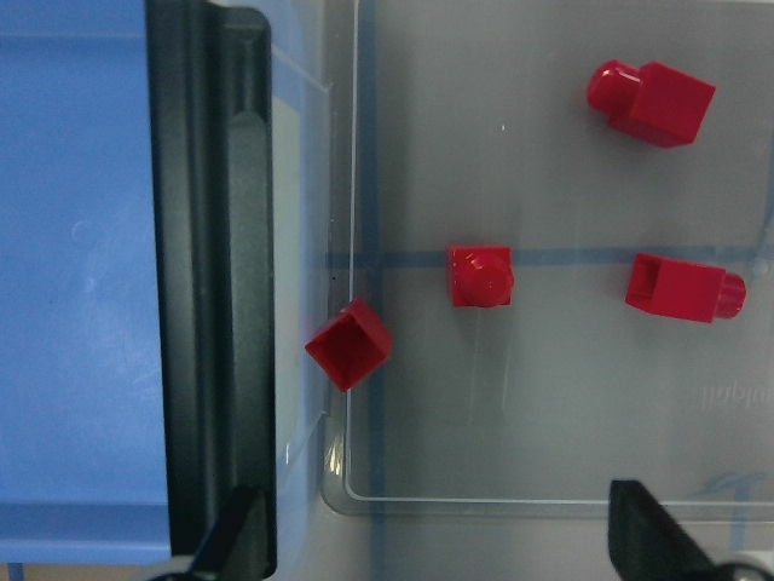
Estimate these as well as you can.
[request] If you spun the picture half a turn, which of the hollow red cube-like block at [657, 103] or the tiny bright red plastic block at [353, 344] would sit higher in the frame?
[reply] The tiny bright red plastic block
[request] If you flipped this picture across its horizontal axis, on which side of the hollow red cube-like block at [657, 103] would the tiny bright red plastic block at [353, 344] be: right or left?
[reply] Left
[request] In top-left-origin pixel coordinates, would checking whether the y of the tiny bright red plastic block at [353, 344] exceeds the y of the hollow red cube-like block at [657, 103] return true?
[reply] Yes
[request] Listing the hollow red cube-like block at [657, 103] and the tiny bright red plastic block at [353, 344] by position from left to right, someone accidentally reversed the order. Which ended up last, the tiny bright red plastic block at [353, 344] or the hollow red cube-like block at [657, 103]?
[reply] The tiny bright red plastic block
